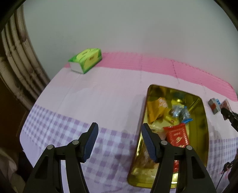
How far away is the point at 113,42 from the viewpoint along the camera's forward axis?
1.337 feet

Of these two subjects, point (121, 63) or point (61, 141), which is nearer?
point (61, 141)

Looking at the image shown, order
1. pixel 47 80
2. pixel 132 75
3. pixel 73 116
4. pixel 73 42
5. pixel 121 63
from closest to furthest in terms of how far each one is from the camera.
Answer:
pixel 73 116
pixel 132 75
pixel 121 63
pixel 73 42
pixel 47 80

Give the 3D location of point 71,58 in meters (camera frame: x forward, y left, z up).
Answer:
(0.341, 0.213, 0.192)

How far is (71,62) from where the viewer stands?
1.102 feet

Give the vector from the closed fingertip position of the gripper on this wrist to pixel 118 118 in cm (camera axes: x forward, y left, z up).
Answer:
(9.8, 0.2, -1.2)

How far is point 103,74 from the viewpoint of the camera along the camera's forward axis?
340mm

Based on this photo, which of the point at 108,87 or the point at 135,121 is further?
the point at 108,87

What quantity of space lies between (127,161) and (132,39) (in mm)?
478

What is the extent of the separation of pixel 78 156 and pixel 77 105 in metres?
0.223

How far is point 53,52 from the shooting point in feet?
1.657

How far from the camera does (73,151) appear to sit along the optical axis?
6.0cm

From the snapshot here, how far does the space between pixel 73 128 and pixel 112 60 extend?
338 millimetres

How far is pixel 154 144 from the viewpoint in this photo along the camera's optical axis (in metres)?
0.072

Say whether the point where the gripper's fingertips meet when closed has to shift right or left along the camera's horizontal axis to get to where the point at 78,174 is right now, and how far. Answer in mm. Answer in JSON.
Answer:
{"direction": "left", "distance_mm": 26}

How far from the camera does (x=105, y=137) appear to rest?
201 mm

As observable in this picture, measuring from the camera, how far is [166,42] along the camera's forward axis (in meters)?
0.328

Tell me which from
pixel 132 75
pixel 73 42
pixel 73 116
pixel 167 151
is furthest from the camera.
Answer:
pixel 73 42

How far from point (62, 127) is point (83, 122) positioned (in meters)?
0.068

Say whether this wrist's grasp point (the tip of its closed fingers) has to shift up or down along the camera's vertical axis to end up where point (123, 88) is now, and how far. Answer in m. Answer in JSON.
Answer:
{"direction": "up", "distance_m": 0.075}

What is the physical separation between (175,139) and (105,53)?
0.500m

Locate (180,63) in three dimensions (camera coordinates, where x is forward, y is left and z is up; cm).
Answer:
(37.3, -31.7, 19.3)

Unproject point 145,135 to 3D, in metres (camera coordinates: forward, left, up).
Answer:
(0.094, -0.030, -0.039)

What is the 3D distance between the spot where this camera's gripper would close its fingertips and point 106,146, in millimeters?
94

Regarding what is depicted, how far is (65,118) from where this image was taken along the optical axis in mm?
233

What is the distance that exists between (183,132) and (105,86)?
26.6cm

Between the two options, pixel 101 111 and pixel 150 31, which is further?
pixel 150 31
